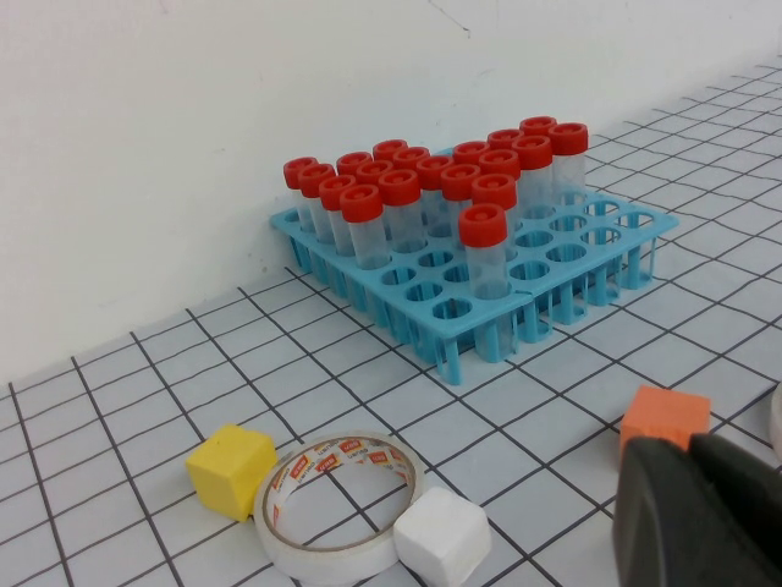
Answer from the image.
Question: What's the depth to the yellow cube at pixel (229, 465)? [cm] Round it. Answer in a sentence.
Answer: The picture puts the yellow cube at pixel (229, 465) at a depth of 40 centimetres.

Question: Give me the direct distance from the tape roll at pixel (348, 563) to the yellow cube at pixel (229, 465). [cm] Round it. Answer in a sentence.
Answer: Measured point to point, the tape roll at pixel (348, 563) and the yellow cube at pixel (229, 465) are 9 centimetres apart.

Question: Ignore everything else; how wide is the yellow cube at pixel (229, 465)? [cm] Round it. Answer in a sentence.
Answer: For the yellow cube at pixel (229, 465), the width is 4 centimetres.

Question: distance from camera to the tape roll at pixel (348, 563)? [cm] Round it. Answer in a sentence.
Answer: The distance between the camera and the tape roll at pixel (348, 563) comes out to 36 centimetres.

